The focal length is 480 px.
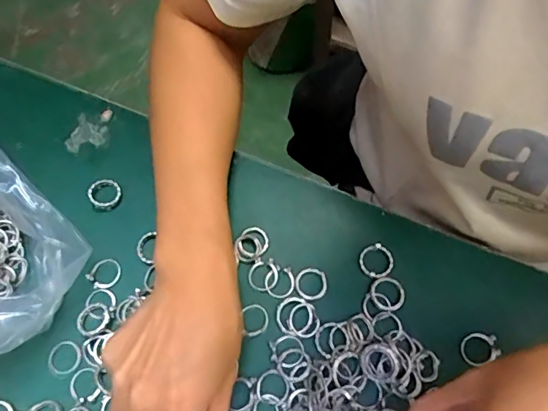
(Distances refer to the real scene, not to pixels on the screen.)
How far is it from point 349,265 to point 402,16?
0.580ft

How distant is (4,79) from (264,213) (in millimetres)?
266

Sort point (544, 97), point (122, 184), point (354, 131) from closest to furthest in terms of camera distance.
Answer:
point (544, 97), point (122, 184), point (354, 131)

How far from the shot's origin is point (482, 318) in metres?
0.33

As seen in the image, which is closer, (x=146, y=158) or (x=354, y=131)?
(x=146, y=158)

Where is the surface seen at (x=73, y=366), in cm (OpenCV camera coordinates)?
(-13.7, 11.1, 32.6)

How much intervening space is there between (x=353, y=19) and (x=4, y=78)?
1.056 ft

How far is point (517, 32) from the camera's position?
206mm

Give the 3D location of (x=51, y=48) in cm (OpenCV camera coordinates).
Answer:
(-60.3, -42.5, 128.9)

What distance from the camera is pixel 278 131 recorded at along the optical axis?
46.27 inches

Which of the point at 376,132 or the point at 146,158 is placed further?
the point at 376,132

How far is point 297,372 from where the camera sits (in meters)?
0.32

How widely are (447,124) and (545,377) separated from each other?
12.9 centimetres

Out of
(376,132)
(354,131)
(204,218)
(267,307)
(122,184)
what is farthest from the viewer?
(354,131)

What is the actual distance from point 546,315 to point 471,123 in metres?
0.17

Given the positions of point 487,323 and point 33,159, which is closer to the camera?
point 487,323

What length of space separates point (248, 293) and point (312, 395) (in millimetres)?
81

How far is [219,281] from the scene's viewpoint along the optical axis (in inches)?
11.22

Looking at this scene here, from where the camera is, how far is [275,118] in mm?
1161

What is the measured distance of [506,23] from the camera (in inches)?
8.10

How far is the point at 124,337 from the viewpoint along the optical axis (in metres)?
0.27

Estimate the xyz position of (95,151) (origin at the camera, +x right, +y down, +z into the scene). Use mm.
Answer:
(-146, -44, 387)

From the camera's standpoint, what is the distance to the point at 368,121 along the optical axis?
0.45 m
